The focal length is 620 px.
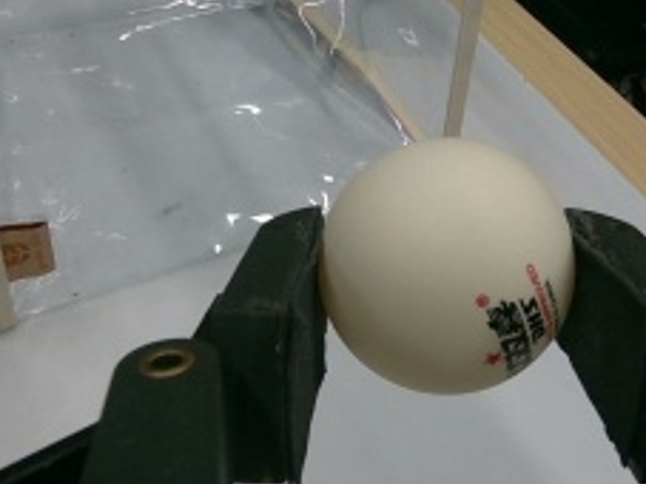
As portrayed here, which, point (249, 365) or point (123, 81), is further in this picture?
point (123, 81)

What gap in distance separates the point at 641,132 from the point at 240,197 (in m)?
0.322

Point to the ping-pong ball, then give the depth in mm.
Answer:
(445, 266), 71 mm

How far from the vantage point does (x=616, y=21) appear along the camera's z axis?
4.864 ft

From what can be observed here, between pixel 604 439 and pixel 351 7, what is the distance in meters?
0.347

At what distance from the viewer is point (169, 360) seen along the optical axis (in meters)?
0.071

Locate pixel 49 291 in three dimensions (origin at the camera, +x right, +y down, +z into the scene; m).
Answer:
(-0.122, 0.022, 0.293)

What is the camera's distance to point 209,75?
40.1 centimetres

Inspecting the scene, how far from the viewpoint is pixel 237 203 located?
0.339m

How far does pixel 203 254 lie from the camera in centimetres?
31.5

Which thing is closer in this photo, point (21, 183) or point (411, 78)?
point (21, 183)

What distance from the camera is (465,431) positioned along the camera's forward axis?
27.2 cm

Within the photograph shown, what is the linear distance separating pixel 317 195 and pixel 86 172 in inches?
4.79

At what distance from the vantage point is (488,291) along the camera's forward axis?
0.071 meters

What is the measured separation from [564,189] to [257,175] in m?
0.191

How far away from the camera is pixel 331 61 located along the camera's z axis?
0.428 metres

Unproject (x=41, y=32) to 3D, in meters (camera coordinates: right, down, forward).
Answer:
(-0.176, -0.132, 0.404)

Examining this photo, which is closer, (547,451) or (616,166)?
(547,451)
